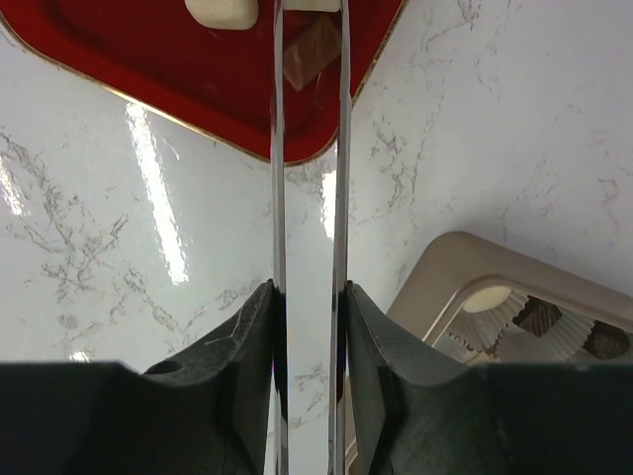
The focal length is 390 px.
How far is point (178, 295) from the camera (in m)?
0.263
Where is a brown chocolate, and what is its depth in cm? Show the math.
Location: (315, 48)
Edges: (285, 76), (336, 29)
Apparent span = √((336 - 285)² + (76 - 29)²) = 69 px
Actual span ≈ 3.2 cm
Depth = focal length × actual span / apparent span = 390 × 3.2 / 69 = 18.1 cm
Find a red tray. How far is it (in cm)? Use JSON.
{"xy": [205, 76], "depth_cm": 20.1}
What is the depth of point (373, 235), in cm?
24.9
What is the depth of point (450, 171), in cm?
23.2
